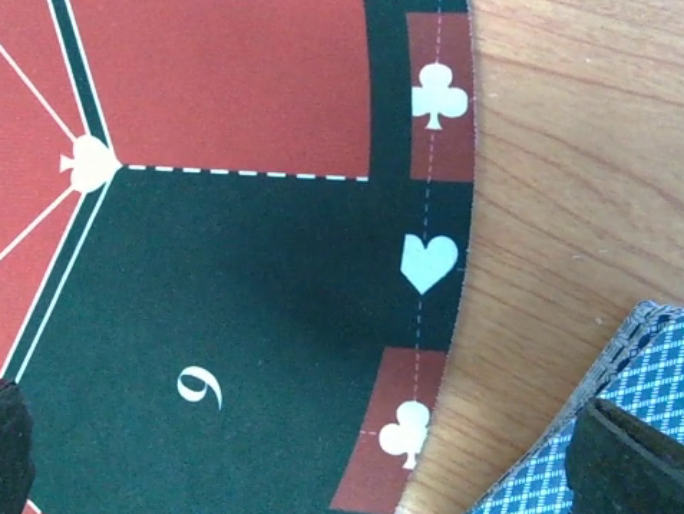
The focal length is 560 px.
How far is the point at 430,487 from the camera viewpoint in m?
0.146

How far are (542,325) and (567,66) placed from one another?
6.4 cm

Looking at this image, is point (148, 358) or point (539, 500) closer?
point (539, 500)

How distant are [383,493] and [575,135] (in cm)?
10.0

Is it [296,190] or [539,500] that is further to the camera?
[296,190]

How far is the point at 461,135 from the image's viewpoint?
0.458 ft

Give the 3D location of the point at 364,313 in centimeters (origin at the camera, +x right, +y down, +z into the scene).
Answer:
(0.6, 1.4, 14.3)

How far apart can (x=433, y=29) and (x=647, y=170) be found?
6.2cm

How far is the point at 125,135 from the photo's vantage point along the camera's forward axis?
0.482ft

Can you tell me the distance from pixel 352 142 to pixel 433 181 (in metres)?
0.023

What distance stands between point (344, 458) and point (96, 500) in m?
0.069

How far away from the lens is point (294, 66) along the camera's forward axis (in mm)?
142

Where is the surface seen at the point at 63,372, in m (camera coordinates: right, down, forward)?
(-0.077, 0.032, 0.151)

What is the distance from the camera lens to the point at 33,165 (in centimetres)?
15.0

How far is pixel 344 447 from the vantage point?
145mm

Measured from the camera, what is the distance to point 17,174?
15.0 cm

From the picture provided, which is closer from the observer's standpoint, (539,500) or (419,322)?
(539,500)

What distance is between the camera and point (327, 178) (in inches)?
5.63

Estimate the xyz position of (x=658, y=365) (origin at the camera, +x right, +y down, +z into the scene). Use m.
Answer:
(0.062, 0.021, 0.116)

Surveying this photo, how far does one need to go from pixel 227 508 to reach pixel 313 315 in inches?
2.20

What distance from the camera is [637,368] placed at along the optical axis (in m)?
0.116
